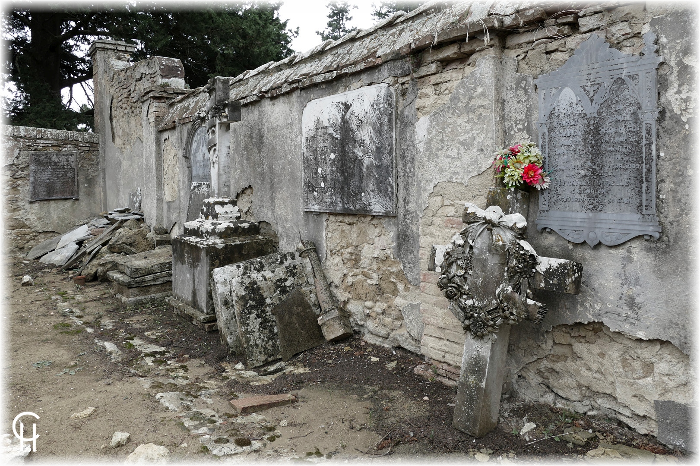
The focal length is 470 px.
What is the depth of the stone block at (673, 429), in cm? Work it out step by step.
Opposite edges: (674, 401), (674, 447)
Physical size ≈ 25.4 cm
Size in the image = 447 - 401 = 46 px
Depth = focal length · physical size / size in the image = 470 · 25.4 / 46 = 259.5 cm
